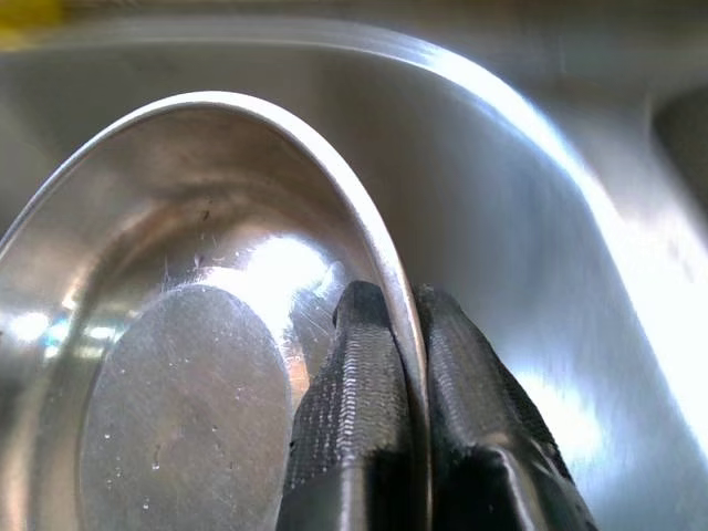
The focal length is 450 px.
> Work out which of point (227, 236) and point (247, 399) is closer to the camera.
Point (247, 399).
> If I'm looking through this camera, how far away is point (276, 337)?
That's 5.2 inches.
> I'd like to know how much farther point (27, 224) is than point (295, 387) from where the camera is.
By about 1.7 inches.
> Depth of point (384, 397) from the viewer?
I'd say 2.5 inches.
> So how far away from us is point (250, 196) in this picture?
Maybe 5.9 inches.
